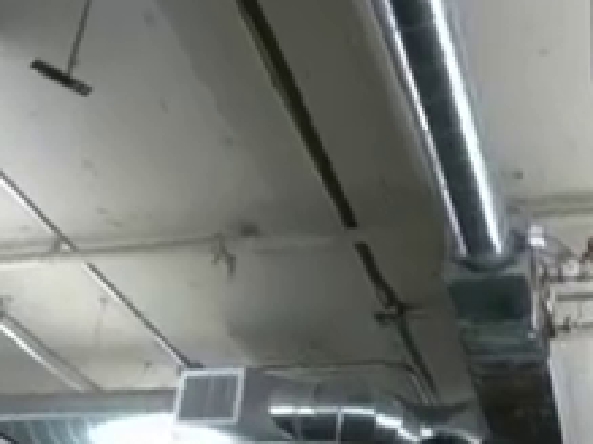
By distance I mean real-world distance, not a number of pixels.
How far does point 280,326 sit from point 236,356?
0.986ft

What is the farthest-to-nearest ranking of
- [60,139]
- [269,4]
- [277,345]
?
[277,345] → [60,139] → [269,4]

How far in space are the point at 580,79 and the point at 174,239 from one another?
1.48m

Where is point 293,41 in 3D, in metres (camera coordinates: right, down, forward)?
(0.000, -0.463, 2.374)

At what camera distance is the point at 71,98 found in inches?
105.23

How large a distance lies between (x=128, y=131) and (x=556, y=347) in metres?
1.69

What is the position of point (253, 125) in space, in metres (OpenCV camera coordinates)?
(-0.118, -0.272, 2.630)

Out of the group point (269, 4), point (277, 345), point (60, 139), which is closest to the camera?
point (269, 4)

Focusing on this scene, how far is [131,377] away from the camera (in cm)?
383.9

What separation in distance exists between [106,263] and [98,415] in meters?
0.85

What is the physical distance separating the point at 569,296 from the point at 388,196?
2.430ft

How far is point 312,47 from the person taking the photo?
2378mm

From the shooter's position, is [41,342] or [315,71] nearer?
[315,71]

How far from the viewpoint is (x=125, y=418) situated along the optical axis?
373.5 cm

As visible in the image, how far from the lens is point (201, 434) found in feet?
11.76

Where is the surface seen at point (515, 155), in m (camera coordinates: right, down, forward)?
(0.640, -0.190, 2.533)

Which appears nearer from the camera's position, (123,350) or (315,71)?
(315,71)

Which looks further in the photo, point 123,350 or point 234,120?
point 123,350

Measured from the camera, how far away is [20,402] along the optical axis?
3896 millimetres

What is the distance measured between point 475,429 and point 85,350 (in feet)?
5.47

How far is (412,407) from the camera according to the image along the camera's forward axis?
3.54 metres

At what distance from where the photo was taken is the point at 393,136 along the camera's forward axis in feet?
8.45

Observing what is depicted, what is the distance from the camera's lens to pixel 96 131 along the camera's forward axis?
9.069 feet
